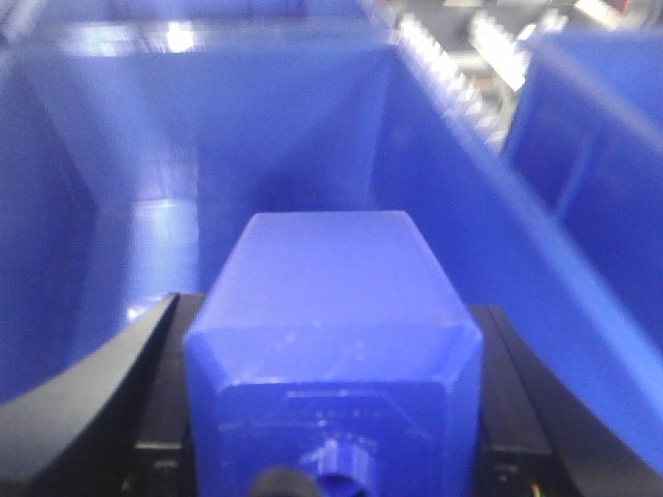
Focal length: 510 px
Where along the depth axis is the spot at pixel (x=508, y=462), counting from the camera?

7.2 cm

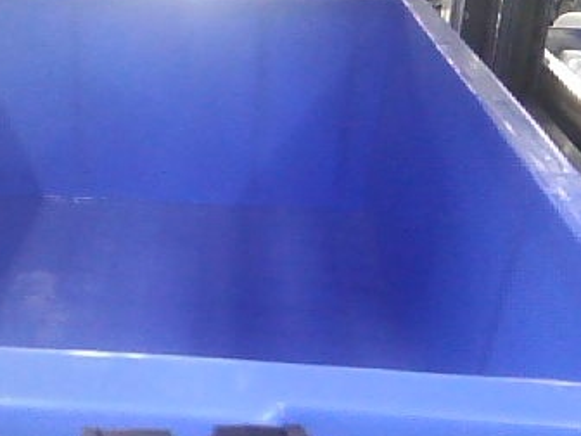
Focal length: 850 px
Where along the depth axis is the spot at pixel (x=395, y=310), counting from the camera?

54.6 cm

